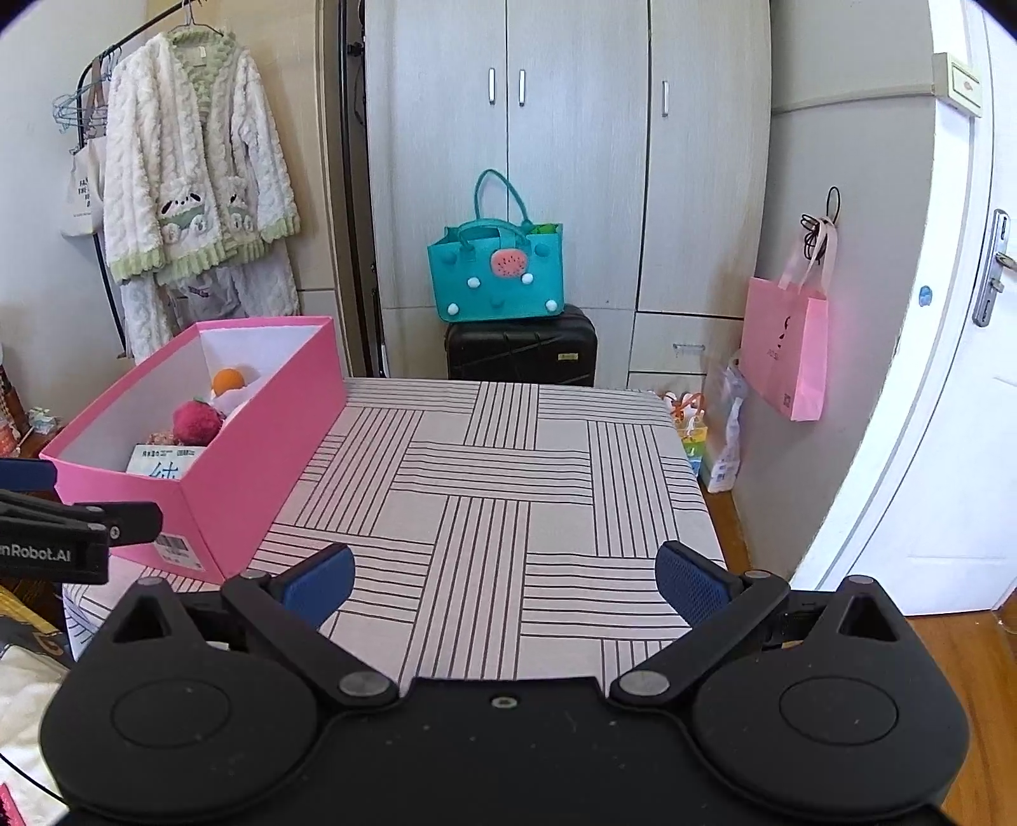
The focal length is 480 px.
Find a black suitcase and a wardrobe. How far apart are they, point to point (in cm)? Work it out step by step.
Black suitcase: pixel (534, 351), depth ~ 105.9 cm
Wardrobe: pixel (623, 115), depth ~ 92.6 cm
Offset across the image ~ 62.6 cm
Depth offset = 105.9 - 92.6 = 13.3 cm
Total distance = sqrt(offset across the image**2 + depth offset**2) = sqrt(62.6**2 + 13.3**2) = 64.0 cm
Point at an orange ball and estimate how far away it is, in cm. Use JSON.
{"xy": [227, 380], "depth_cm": 48.3}
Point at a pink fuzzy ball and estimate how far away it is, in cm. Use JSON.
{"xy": [196, 420], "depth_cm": 37.0}
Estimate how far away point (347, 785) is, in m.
0.039
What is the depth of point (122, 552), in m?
0.308
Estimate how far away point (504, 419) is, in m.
0.513
